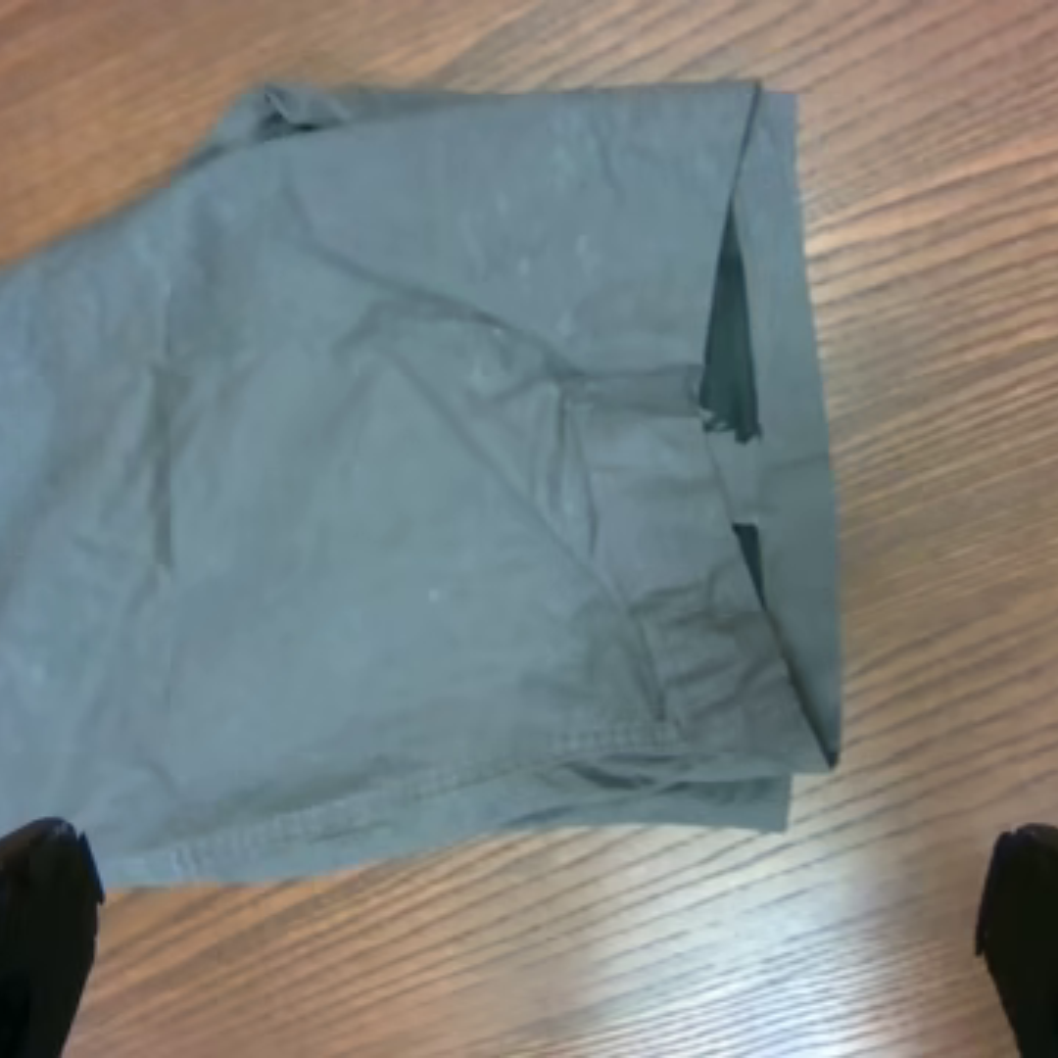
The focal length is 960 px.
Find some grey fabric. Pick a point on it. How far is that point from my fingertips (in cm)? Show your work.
Where the fingertips would meet: pixel (536, 875), depth ~ 9.5 cm
Grey fabric: pixel (210, 553), depth ~ 40.7 cm
Ahead = object depth - fingertip depth = 40.7 - 9.5 = 31.2 cm
Right of the fingertips ~ -14.0 cm
Down from the fingertips ~ -2.2 cm
Straight-line distance = sqrt(ahead**2 + right**2 + down**2) = sqrt(31.2**2 + (-14.0)**2 + (-2.2)**2) = 34.3 cm
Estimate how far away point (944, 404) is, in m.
0.360
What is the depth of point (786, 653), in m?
0.367
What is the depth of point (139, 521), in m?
0.403
